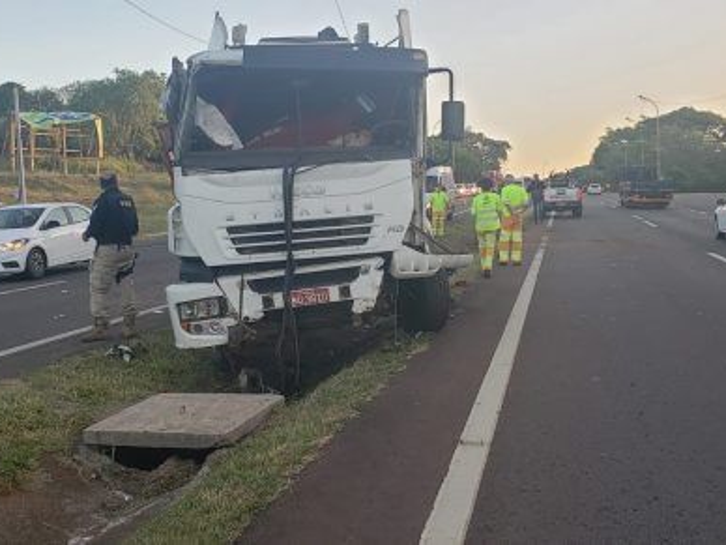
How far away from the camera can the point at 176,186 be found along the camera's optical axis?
7676 millimetres

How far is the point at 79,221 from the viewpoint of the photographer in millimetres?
20454

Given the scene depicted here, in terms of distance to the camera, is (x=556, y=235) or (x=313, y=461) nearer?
(x=313, y=461)

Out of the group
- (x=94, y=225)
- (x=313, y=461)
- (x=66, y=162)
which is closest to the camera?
(x=313, y=461)

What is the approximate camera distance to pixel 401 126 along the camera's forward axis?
8566 millimetres

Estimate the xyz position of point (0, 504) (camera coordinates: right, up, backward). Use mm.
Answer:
(-2104, -1348, -5405)

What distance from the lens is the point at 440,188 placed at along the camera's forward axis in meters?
23.3

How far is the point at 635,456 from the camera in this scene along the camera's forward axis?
17.3 ft

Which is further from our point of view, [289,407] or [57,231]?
[57,231]

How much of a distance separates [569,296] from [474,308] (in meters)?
1.62

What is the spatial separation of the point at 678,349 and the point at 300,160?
12.4ft

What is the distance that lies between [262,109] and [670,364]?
13.5 feet

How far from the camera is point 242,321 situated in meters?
7.64

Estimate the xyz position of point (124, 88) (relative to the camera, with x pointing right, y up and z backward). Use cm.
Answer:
(-1645, 1264, -6421)

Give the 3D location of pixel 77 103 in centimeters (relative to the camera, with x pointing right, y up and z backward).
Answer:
(-2097, 1238, -6842)

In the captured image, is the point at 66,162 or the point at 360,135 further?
the point at 66,162

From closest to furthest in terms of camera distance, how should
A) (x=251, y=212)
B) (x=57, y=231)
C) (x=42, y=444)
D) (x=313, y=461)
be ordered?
(x=313, y=461), (x=42, y=444), (x=251, y=212), (x=57, y=231)

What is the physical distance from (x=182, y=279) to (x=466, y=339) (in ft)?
9.56

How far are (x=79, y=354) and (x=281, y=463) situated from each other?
4.53 meters

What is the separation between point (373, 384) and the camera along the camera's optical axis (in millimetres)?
7204

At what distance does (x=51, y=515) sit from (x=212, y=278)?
8.58ft

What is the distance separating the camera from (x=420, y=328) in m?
9.54

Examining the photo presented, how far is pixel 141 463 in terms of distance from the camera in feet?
21.5
